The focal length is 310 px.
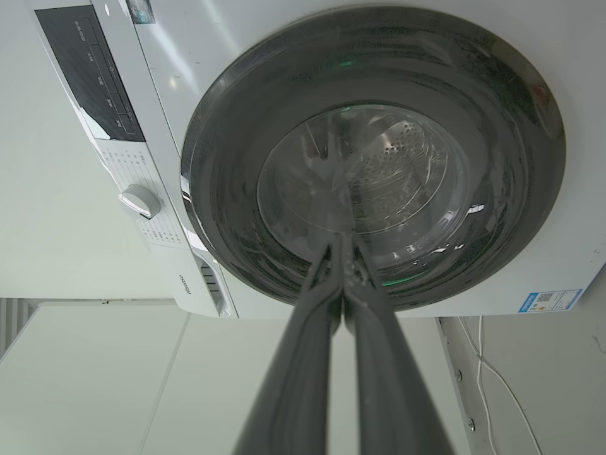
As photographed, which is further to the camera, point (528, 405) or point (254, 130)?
point (528, 405)

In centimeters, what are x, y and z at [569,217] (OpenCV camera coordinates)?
(43.5, -1.7, 45.7)

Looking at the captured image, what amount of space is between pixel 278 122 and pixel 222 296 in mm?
389

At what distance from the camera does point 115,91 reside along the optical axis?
41.6 centimetres

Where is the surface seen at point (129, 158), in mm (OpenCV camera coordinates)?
(-249, -99, 469)

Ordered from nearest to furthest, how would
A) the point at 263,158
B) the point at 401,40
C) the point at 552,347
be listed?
the point at 401,40
the point at 263,158
the point at 552,347

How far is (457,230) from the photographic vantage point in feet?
1.52

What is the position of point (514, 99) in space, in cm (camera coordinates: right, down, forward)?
(22.6, -13.8, 30.5)

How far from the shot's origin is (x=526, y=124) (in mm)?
317

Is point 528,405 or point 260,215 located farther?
point 528,405

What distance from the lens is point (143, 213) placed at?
0.51m

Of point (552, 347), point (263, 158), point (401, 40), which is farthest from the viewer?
point (552, 347)

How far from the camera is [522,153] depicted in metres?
0.34

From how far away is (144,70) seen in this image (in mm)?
392

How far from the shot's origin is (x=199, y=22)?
1.098ft

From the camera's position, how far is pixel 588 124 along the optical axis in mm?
365

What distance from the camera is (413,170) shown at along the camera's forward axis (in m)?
0.46

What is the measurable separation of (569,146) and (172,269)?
2.177 feet

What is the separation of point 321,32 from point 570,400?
910 millimetres

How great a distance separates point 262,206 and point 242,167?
89 mm

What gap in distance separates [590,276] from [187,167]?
0.74m

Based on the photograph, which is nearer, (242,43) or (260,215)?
(242,43)

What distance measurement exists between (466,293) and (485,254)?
137mm
